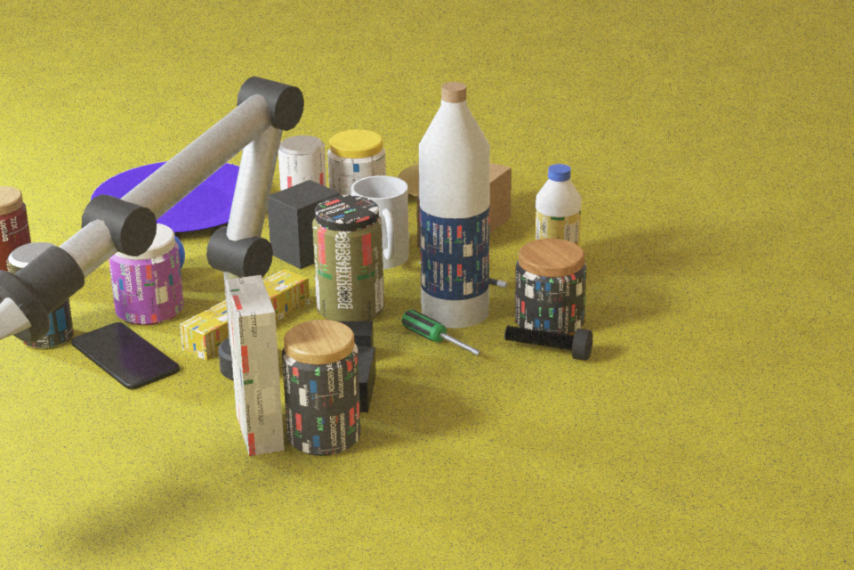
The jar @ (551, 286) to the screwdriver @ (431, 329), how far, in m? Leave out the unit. 0.16
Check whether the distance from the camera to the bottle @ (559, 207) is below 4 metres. yes
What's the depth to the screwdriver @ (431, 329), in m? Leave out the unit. 1.96
